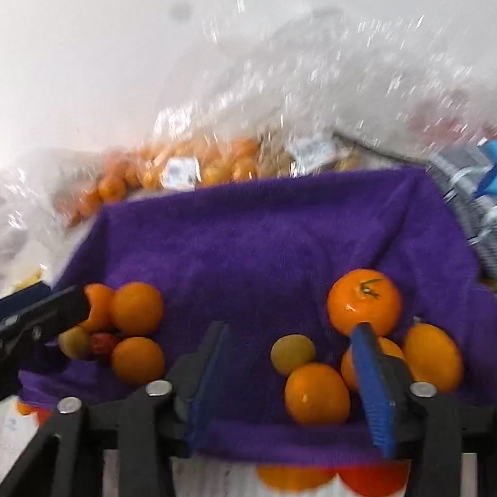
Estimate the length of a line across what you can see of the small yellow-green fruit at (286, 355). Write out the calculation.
Physical size ≈ 2.6 cm
Endpoints: (271, 364), (311, 341)
Apparent size = sqrt((311 - 271)^2 + (364 - 341)^2) = 46 px
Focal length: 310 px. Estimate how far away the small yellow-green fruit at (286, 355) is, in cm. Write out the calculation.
Depth = focal length * physical size / apparent size = 310 * 2.6 / 46 = 17.5 cm
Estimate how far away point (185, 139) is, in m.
0.354
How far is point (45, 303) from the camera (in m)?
0.113
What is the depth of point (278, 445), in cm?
12.2
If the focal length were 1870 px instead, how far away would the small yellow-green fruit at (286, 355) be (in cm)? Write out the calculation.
Depth = focal length * physical size / apparent size = 1870 * 2.6 / 46 = 105.7 cm
